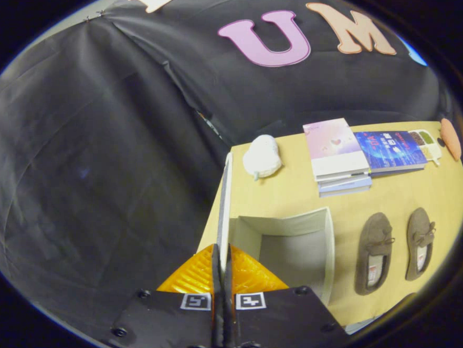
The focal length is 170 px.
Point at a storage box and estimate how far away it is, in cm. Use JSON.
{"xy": [290, 243], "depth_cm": 41.1}
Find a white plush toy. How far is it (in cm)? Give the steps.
Position in the image: (262, 162)
Edge pixels: (243, 163), (278, 150)
Apparent size = sqrt((278 - 243)^2 + (163 - 150)^2) = 37 px
Physical size ≈ 13.1 cm
Distance from the camera = focal length * physical size / apparent size = 170 * 13.1 / 37 = 60.2 cm
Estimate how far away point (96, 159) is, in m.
0.42
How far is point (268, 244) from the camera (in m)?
0.44
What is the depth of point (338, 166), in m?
0.38
